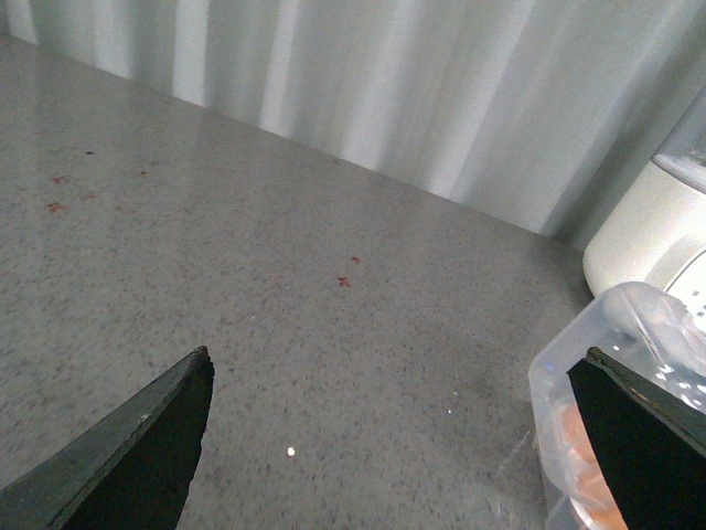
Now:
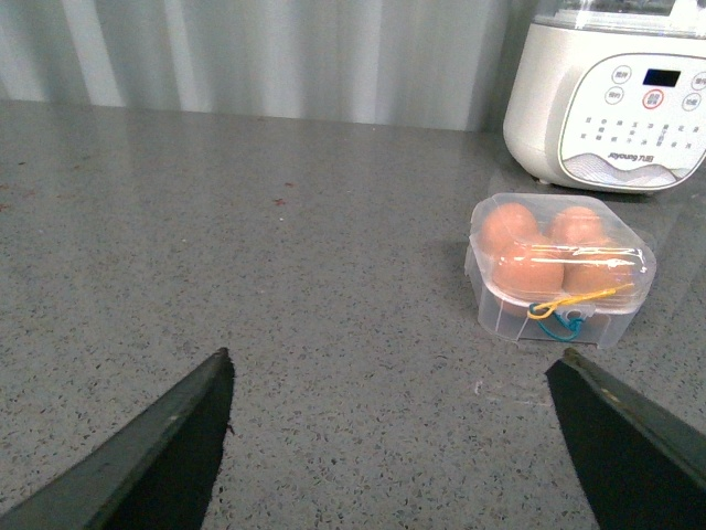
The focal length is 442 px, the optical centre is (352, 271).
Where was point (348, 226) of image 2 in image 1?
[411, 337]
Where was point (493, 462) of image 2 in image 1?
out of view
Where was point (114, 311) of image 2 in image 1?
hidden
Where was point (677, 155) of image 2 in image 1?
out of view
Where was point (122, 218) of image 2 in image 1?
[177, 257]
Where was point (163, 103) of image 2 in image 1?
[243, 114]
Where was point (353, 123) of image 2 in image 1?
[428, 192]
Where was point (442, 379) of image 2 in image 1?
out of view
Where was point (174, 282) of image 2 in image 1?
[218, 369]
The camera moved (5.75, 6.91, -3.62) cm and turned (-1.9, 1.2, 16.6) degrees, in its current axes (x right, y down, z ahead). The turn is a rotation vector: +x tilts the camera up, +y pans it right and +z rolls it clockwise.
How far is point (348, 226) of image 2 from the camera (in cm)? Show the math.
Match in image 1: (411, 337)
Lens distortion: small
With the camera's turn undone = (411, 337) rotated by (1.9, -1.2, -16.6) degrees = (416, 304)
Disparity in y = 304 - 226 = 78 px
Pixels from centre = 304 - 271 = 33 px
Depth = (focal length * move down - pixels from centre * move ahead) / disparity = (442 * 6.91 - 33 * (-3.62)) / 78 = (3054.22 - (-119.46)) / 78 = 3173.68 / 78 = 40.7 cm
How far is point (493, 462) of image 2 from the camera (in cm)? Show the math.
Match in image 1: out of view, so can't triangulate
Depth by eye ≈ 20.2 cm
